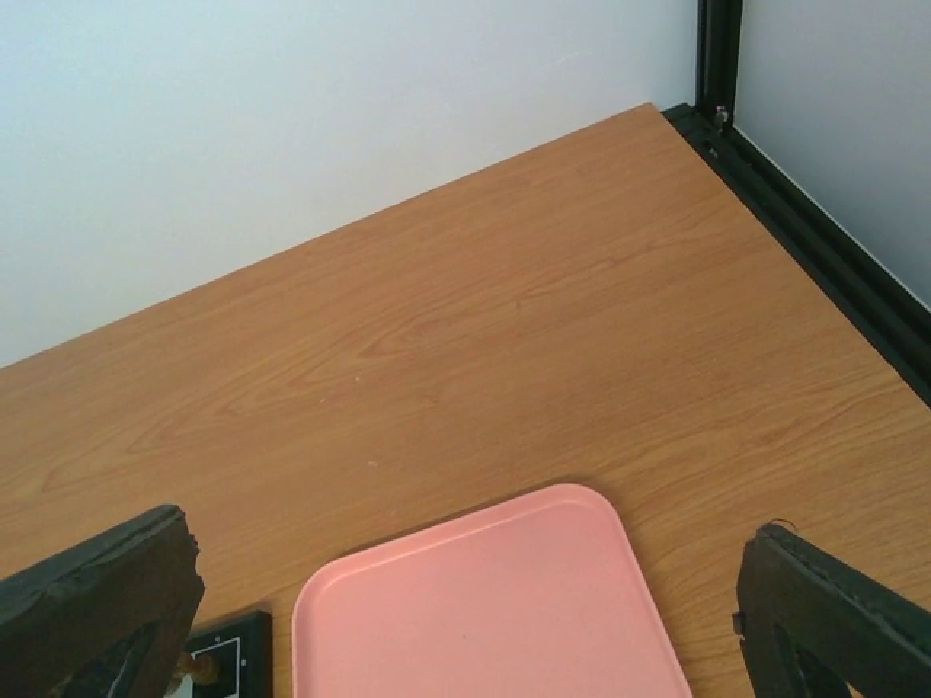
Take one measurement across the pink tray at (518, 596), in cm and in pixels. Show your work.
Actual span ~ 22.2 cm
Edge pixels: (301, 591), (648, 591)
Span in the image = 648 - 301 = 347 px
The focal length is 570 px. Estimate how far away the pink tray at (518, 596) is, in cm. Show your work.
Distance from the camera = focal length * actual span / span in the image = 570 * 22.2 / 347 = 36.5 cm
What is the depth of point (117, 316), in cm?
65.2
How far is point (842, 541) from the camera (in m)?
0.314
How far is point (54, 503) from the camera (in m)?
0.511
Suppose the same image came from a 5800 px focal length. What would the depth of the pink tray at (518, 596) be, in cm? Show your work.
Distance from the camera = focal length * actual span / span in the image = 5800 * 22.2 / 347 = 371.1 cm
